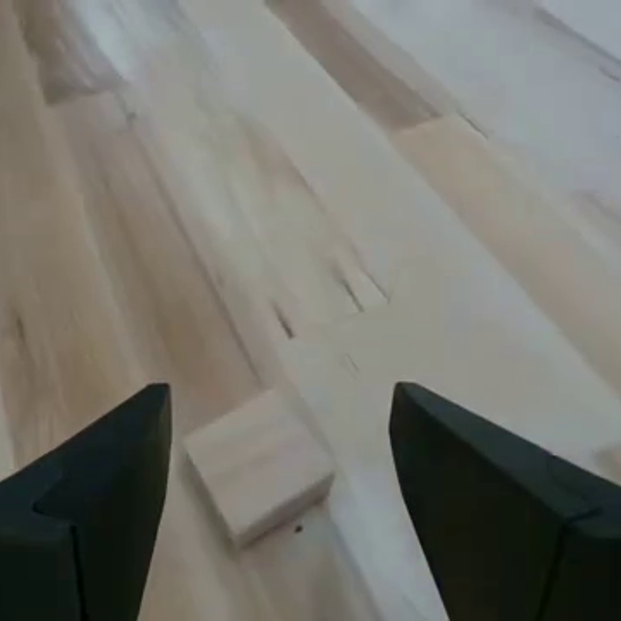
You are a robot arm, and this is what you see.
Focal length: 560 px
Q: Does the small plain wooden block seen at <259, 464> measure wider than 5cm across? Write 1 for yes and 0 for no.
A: 0
